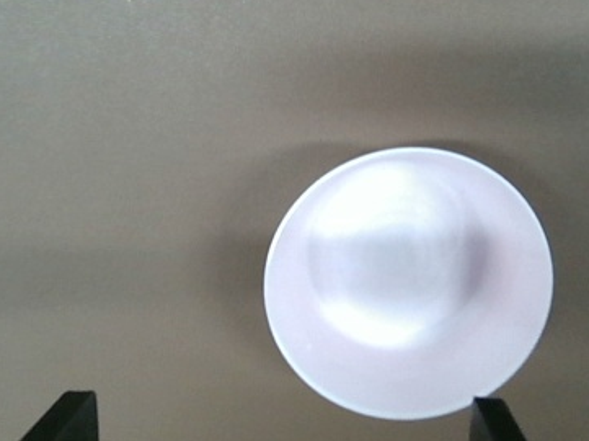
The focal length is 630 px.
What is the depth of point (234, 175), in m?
0.292
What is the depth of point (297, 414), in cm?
31.8
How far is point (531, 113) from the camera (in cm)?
28.5
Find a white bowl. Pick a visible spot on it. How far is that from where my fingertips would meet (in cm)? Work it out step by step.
Where the fingertips would meet: at (285, 432), depth ≈ 16.4 cm
White bowl: at (408, 267), depth ≈ 29.9 cm
Forward = object depth - fingertip depth = 29.9 - 16.4 = 13.5 cm
Right of the fingertips ≈ 5.0 cm
Down from the fingertips ≈ -2.7 cm
Distance = √(forward² + right² + down²) = √(13.5² + 5.0² + (-2.7)²) = 14.6 cm
